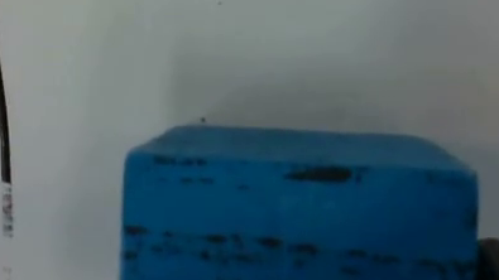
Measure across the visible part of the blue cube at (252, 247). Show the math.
Real span ≈ 4.9 cm
Endpoints: (123, 247), (476, 247)
Span in pixels = 476 - 123 = 353 px
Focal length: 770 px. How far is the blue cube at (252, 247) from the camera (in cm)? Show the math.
Depth = focal length · real span / span in pixels = 770 · 4.9 / 353 = 10.7 cm
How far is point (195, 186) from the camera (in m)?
0.109
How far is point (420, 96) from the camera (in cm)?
15.5
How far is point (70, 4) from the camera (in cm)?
16.4
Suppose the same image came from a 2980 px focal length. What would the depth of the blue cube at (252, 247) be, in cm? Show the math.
Depth = focal length · real span / span in pixels = 2980 · 4.9 / 353 = 41.4 cm
